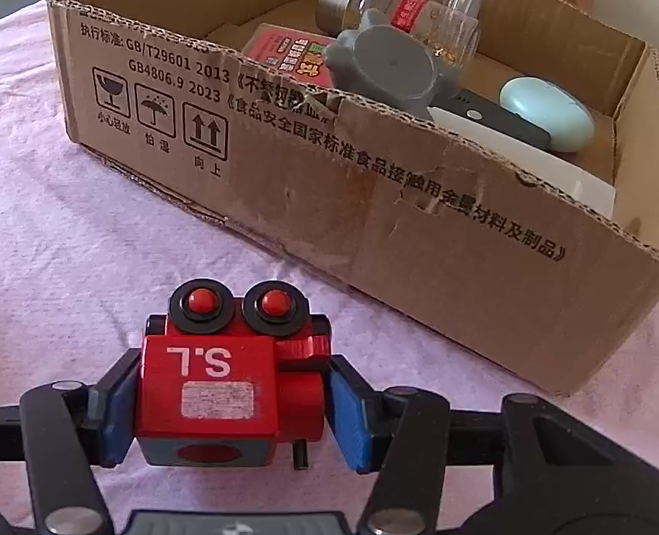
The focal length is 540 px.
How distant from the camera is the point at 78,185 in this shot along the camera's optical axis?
0.223m

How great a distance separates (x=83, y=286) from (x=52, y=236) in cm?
3.2

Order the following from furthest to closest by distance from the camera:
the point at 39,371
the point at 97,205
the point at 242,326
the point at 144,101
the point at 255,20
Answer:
the point at 255,20 → the point at 97,205 → the point at 144,101 → the point at 39,371 → the point at 242,326

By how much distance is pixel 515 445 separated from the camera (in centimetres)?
7.8

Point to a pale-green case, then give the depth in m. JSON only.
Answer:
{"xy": [546, 113], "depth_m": 0.270}

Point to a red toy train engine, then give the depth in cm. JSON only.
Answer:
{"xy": [225, 396], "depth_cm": 12.2}

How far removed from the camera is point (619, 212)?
0.232 meters

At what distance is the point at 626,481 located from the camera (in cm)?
6.3

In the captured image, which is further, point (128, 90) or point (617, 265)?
point (128, 90)

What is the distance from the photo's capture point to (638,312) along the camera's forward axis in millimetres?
149

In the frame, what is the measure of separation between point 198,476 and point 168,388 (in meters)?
0.046

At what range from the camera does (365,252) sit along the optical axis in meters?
0.190

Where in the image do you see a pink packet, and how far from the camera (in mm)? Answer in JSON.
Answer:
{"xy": [292, 50], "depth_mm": 270}

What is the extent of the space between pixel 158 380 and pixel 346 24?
0.246m

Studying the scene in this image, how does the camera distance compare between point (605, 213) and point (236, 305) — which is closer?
point (236, 305)

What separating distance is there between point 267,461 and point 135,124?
145mm

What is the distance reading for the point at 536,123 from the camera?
271mm

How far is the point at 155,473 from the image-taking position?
15.0cm

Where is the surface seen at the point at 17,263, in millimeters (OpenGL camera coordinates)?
(-122, 0, -190)

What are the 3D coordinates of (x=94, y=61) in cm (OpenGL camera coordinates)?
(-9.2, 8.3, -19.2)
